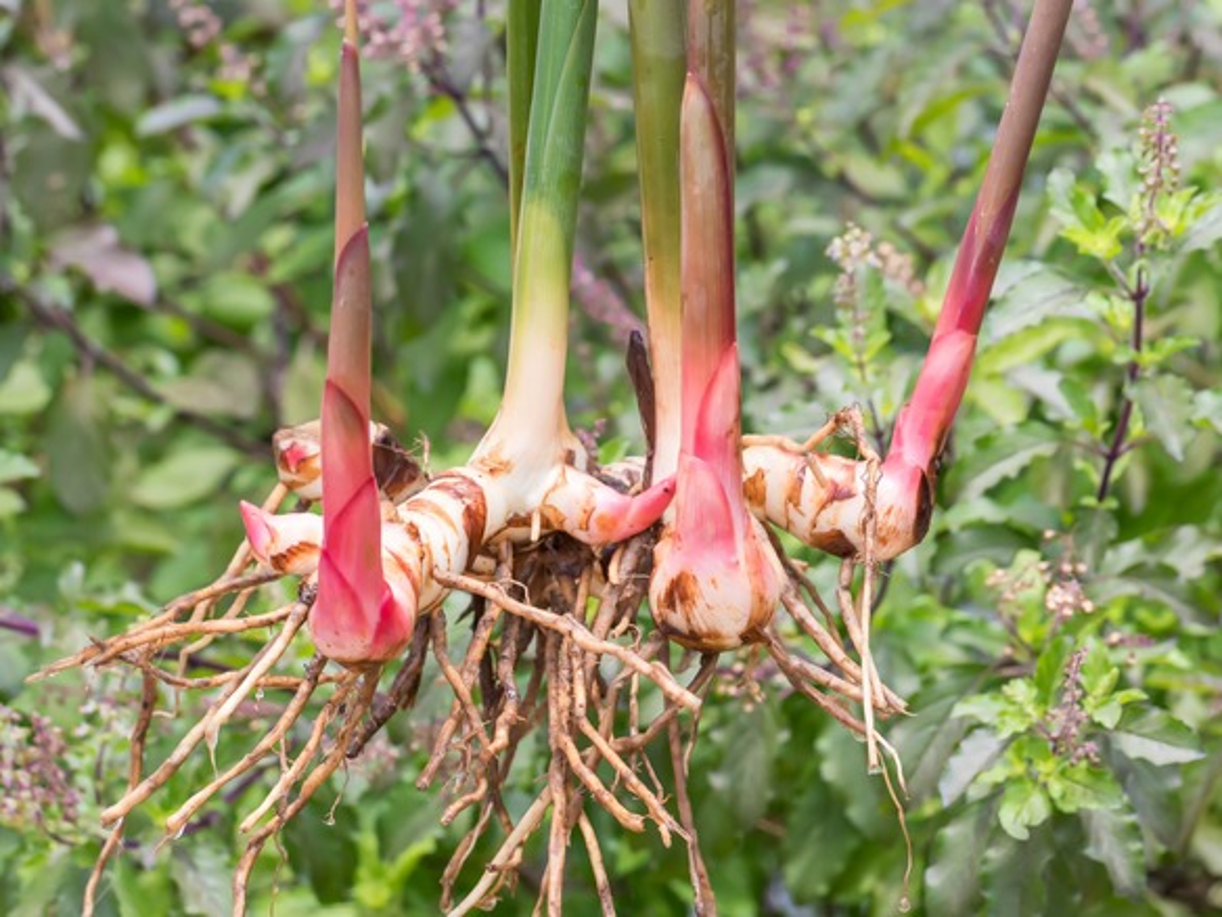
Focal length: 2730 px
wondering how long the root cluster seen at (499, 702) is
Round it.
24 cm.
Report the depth value at the plant stem seen at (1128, 384). Round it.
93 cm.
I'd like the distance from the camera to the root cluster seen at (499, 702). Round it.
79 cm.
